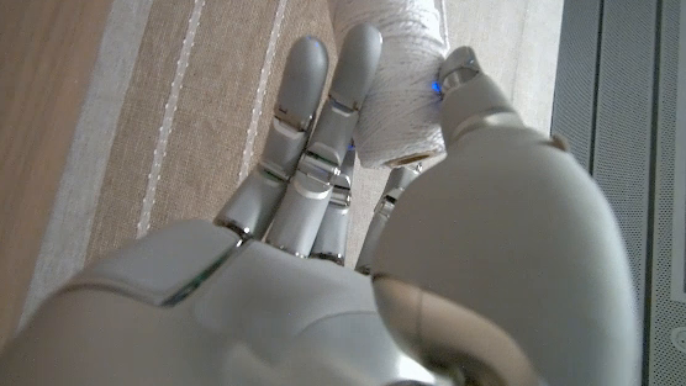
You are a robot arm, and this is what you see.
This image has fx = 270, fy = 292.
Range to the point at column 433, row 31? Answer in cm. 11.2
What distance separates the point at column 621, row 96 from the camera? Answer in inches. 37.4
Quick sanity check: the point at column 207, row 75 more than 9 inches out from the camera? Yep.
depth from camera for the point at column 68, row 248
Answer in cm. 32.6
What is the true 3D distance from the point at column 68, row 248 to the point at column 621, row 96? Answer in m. 1.492
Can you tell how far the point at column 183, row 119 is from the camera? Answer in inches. 14.6
